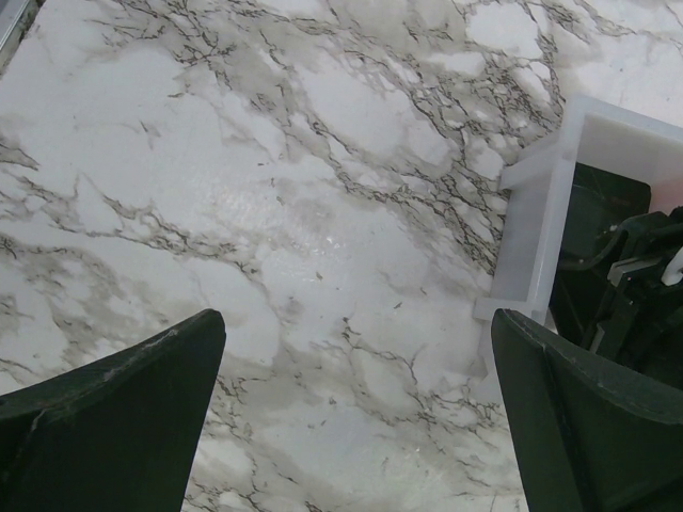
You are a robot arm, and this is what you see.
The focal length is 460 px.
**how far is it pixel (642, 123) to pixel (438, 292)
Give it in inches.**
6in

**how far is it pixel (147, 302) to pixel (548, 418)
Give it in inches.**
10in

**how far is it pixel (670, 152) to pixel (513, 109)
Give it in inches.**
4in

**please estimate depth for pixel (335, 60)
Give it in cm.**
31cm

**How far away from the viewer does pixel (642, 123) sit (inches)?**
9in

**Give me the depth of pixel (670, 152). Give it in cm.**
26cm

